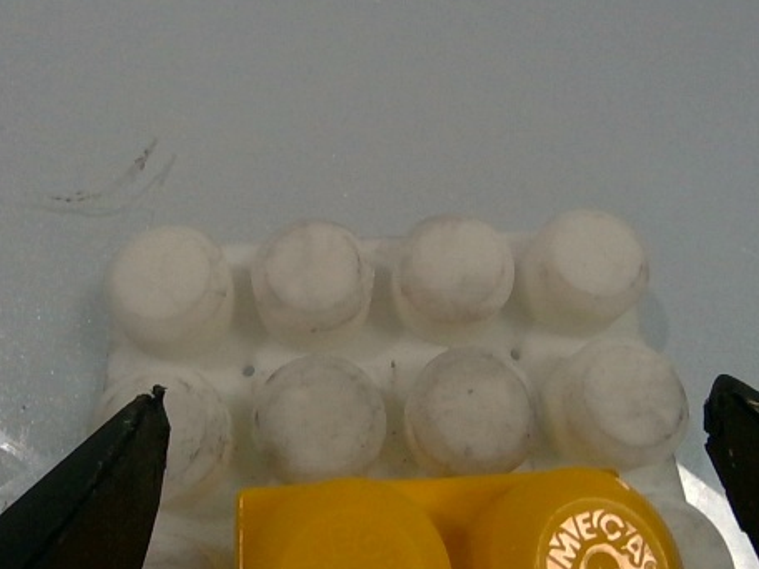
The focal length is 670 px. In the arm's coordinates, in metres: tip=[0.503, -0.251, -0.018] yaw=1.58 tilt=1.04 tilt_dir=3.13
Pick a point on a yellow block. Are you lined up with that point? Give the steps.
Yellow block: at (556, 549)
Where the gripper would land if lowered straight down: (395, 431)
Offset right in the picture ≈ 0.017 m
Offset up in the picture ≈ -0.023 m
Picture right, in the arm's axes = (cos(yaw), sin(yaw)) = (cos(1.58), sin(1.58)) = (-0.009, 1.000)
Picture up, in the arm's axes = (-sin(yaw), cos(yaw)) = (-1.000, -0.009)
Move = offset right * picture right + offset up * picture up = 0.017 * (-0.009, 1.000) + (-0.023) * (-1.000, -0.009) = (0.023, 0.017) m
New position = tip + move = (0.503, -0.251) + (0.023, 0.017) = (0.526, -0.234) m
Distance to move = sqrt(0.023^2 + 0.017^2) = 0.029 m
Lined up (within 0.02 m)? 0.029 >= 0.02, so no
